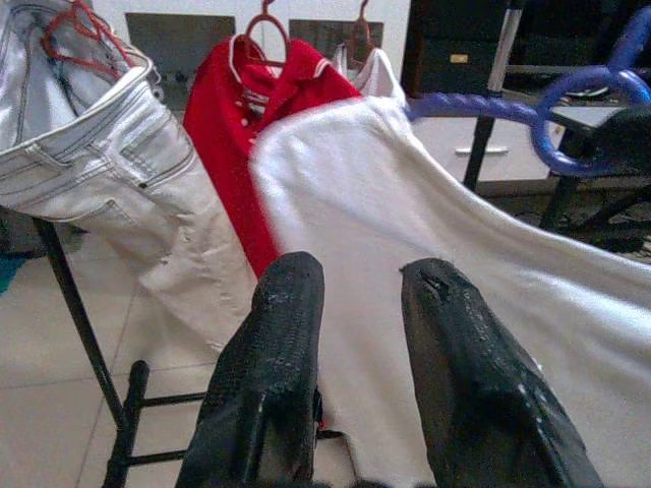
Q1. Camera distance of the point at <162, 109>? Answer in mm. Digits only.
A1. 446

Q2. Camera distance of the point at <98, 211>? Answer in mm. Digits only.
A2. 487

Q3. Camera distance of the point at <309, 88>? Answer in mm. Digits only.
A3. 534

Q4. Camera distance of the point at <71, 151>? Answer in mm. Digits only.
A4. 420

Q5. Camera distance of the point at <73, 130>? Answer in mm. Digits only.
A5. 403

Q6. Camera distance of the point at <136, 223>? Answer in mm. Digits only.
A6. 515

